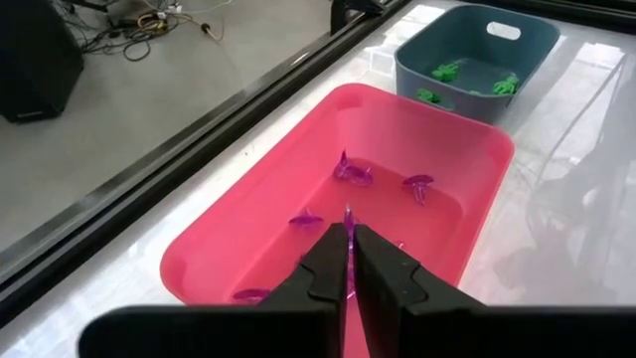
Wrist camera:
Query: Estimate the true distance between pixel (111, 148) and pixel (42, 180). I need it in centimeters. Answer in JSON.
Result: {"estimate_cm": 31.1}
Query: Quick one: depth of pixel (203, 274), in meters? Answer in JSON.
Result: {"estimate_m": 0.175}
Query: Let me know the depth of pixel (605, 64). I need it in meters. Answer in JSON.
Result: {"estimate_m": 0.352}
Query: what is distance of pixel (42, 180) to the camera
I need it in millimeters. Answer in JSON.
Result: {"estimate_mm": 1448}
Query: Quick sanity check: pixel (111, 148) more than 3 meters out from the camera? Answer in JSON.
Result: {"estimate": false}
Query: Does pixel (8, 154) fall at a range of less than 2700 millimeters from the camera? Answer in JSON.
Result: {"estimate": true}
